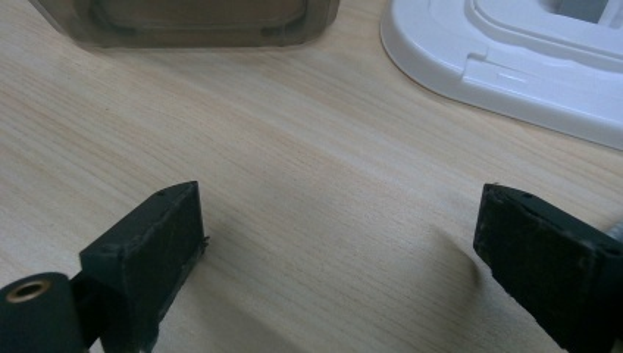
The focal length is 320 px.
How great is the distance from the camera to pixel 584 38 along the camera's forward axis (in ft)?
0.455

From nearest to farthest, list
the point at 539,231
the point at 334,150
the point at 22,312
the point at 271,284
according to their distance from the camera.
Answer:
the point at 22,312 < the point at 539,231 < the point at 271,284 < the point at 334,150

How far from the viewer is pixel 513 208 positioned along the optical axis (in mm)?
74

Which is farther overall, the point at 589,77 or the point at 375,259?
the point at 589,77

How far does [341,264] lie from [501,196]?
48mm

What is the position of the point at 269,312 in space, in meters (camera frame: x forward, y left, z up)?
(0.092, 0.012, -0.039)

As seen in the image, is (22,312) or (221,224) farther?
(221,224)

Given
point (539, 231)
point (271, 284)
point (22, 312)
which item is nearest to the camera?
point (22, 312)

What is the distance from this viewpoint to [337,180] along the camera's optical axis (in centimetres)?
11.4

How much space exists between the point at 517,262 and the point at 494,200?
15 millimetres

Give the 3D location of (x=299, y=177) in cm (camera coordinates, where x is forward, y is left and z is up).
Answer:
(11.4, 0.4, 0.0)

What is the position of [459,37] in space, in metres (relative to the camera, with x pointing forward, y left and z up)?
(0.138, -0.064, 0.060)

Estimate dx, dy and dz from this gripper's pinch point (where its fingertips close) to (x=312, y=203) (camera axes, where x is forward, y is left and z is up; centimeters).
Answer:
(-0.3, 0.8, -0.3)

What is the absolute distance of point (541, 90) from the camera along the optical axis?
0.127 metres

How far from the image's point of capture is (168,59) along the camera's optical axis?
140 mm

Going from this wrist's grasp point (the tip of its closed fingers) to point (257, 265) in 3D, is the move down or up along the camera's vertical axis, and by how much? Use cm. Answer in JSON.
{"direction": "down", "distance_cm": 2.1}

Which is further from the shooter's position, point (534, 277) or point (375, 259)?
point (375, 259)

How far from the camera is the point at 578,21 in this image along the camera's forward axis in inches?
5.70

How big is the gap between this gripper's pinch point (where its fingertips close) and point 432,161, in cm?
3.9

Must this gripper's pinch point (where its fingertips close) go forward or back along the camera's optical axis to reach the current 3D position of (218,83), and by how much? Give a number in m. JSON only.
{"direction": "forward", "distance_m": 0.022}

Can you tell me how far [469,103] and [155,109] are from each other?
0.129 m

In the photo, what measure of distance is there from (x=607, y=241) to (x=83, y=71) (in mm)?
180

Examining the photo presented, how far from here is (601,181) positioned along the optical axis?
11.8cm

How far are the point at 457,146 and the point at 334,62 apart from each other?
64 mm

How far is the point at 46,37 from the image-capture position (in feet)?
0.475

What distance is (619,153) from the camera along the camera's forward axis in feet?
0.408

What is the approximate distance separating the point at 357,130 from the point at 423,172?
0.030m
